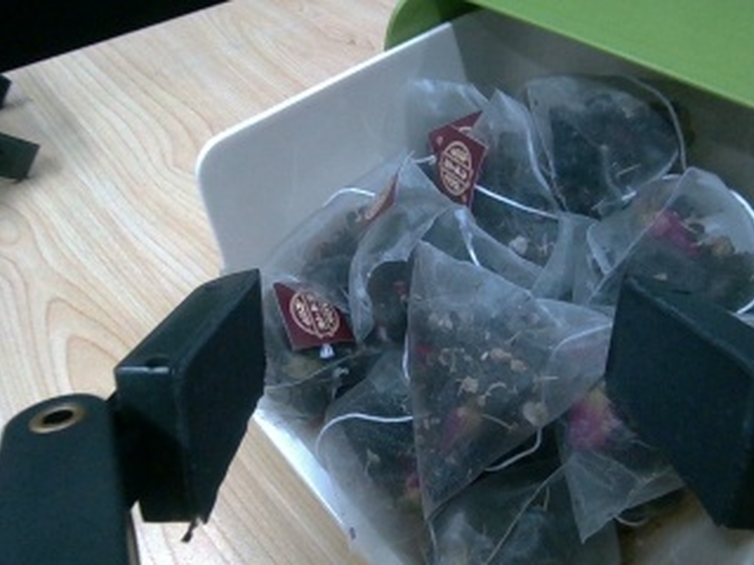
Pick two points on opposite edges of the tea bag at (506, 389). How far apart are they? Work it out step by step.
Physical size: about 3.7 cm
Endpoints: (410, 375), (576, 399)
Size in pixels = sqrt((576 - 410)^2 + (399 - 375)^2) = 168 px
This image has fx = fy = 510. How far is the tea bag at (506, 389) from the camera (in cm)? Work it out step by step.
Depth = focal length * physical size / size in pixels = 510 * 3.7 / 168 = 11.2 cm
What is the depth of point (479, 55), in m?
0.170
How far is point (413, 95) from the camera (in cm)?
16.4
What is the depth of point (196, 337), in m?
0.073
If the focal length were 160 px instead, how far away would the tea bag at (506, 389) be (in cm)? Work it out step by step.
Depth = focal length * physical size / size in pixels = 160 * 3.7 / 168 = 3.5 cm
